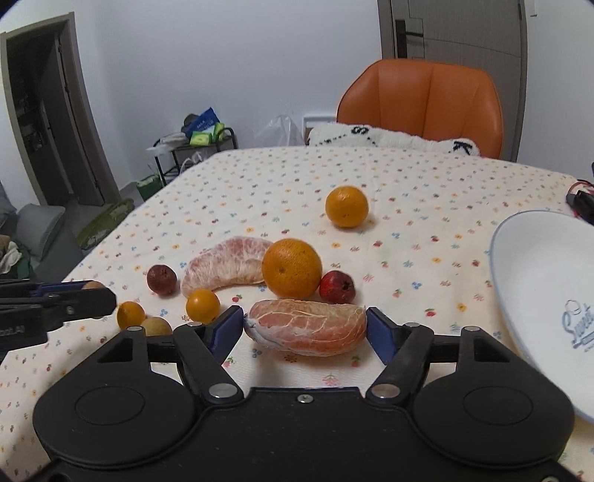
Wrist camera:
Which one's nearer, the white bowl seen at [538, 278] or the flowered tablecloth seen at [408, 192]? The white bowl
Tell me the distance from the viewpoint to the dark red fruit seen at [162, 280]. 20.5 centimeters
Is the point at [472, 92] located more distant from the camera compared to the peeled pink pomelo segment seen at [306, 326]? Yep
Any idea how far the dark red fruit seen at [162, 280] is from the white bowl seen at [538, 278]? 31.1 centimeters
